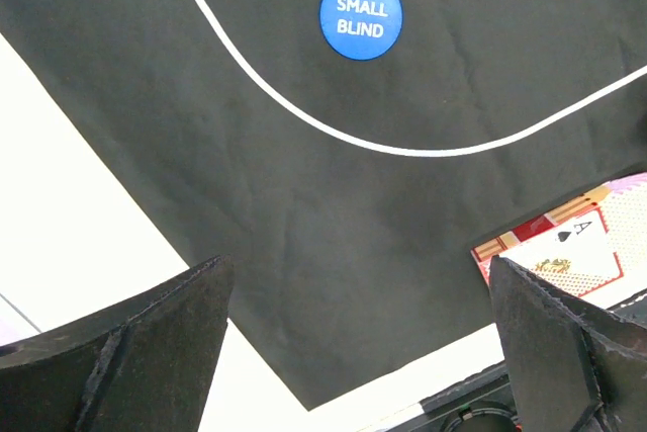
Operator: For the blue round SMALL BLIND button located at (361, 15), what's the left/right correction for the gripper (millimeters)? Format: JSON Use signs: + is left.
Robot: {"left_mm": 5}
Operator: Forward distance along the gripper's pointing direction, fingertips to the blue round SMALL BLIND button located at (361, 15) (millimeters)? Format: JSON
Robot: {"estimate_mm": 167}
